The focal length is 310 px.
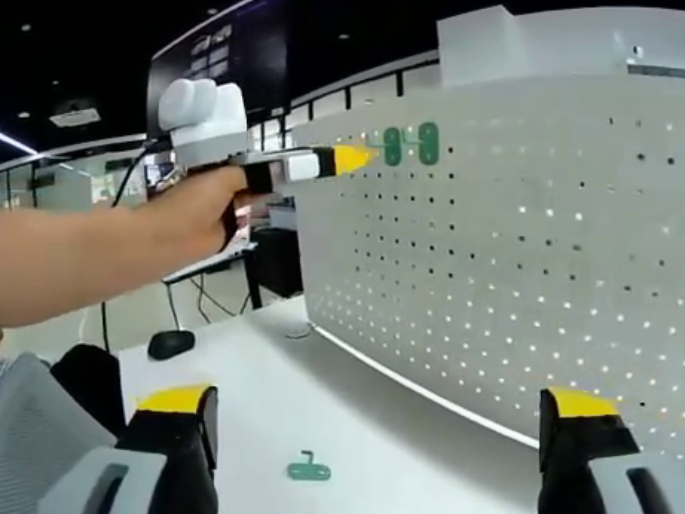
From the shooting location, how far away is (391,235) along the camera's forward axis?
37.5 centimetres

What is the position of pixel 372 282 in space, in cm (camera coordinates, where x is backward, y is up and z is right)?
(-42.4, -3.5, 4.0)

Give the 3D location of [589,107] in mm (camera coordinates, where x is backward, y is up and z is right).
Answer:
(-164, 114, 186)

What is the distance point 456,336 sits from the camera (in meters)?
0.33

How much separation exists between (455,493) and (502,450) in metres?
0.08

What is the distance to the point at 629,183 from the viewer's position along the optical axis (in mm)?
154

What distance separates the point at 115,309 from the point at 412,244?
3321mm

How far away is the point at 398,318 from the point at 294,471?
23.1 centimetres

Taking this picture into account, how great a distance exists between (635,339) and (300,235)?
51.0 centimetres

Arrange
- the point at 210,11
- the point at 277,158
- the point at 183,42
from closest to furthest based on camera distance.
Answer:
1. the point at 277,158
2. the point at 183,42
3. the point at 210,11

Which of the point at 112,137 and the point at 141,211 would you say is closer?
the point at 141,211

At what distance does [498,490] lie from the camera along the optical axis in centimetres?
21.6

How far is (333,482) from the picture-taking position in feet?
0.86

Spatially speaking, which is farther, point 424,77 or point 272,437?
point 424,77

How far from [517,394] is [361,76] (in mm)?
4786

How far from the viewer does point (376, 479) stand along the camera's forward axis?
262 millimetres

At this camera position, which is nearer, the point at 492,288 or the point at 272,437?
the point at 492,288

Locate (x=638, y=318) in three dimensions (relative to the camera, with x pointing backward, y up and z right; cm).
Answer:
(-16.3, -5.4, 23.2)

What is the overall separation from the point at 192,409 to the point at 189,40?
0.98 m

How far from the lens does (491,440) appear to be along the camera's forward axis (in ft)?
0.93

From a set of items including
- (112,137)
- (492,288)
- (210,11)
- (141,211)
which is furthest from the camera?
(112,137)

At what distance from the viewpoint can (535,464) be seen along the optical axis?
23.2 cm

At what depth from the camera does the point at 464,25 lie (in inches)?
87.33
